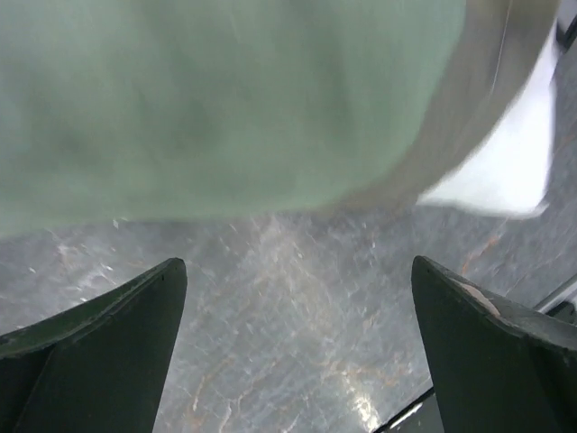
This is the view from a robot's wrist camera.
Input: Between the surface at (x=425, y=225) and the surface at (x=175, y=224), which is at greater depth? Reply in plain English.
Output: The surface at (x=425, y=225).
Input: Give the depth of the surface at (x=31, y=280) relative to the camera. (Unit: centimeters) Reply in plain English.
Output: Approximately 30.3 centimetres.
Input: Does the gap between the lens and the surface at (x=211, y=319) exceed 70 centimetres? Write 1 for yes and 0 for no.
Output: 0
